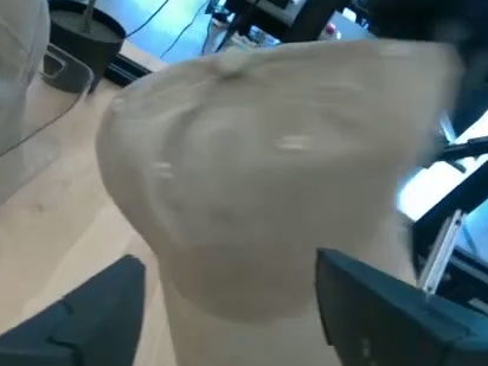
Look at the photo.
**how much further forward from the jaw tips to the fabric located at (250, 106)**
7.0 centimeters

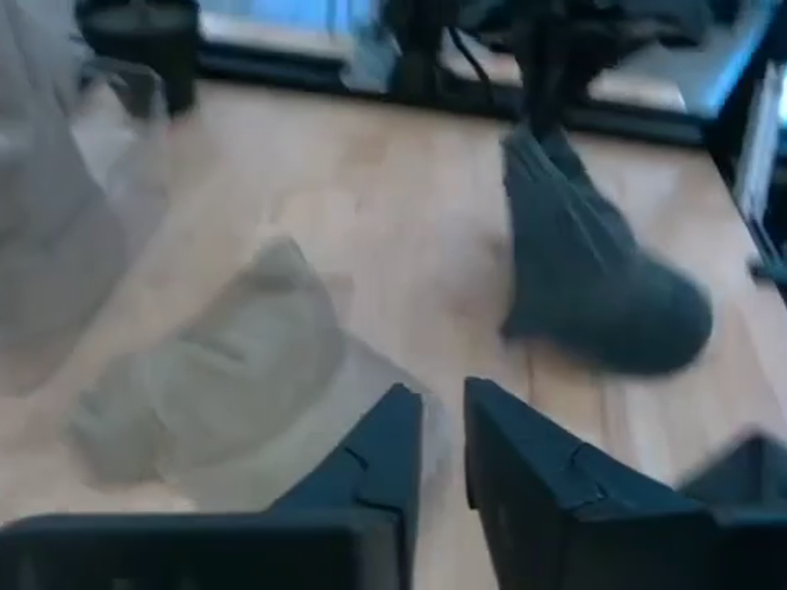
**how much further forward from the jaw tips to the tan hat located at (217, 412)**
15.4 centimeters

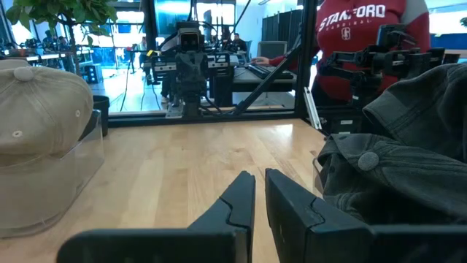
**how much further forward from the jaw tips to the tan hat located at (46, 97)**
18.9 centimeters

